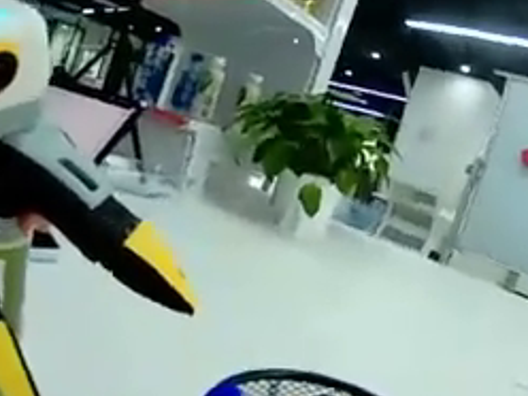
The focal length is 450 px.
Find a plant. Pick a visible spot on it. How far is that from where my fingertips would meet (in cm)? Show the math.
Where the fingertips would meet: at (370, 383), depth ≈ 12.8 cm
Plant: at (297, 135), depth ≈ 93.5 cm
Ahead = object depth - fingertip depth = 93.5 - 12.8 = 80.7 cm
Right of the fingertips ≈ -8.7 cm
Down from the fingertips ≈ -19.2 cm
Straight-line distance = sqrt(ahead^2 + right^2 + down^2) = sqrt(80.7^2 + (-8.7)^2 + (-19.2)^2) = 83.4 cm
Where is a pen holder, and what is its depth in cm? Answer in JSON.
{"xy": [3, 243], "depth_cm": 19.7}
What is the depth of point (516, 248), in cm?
129.8
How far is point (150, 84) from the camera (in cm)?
129.0
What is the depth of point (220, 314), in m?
0.45
